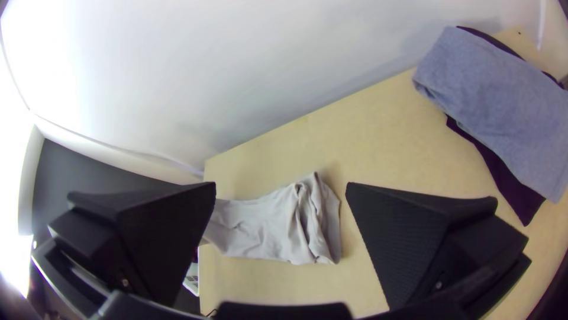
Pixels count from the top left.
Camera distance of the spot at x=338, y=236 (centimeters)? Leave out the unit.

34.9

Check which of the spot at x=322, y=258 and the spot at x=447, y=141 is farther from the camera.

spot at x=322, y=258

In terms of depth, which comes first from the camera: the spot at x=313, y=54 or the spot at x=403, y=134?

spot at x=403, y=134

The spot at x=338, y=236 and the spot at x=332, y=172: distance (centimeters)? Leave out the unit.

13.3

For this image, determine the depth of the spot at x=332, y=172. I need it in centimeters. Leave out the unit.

41.4

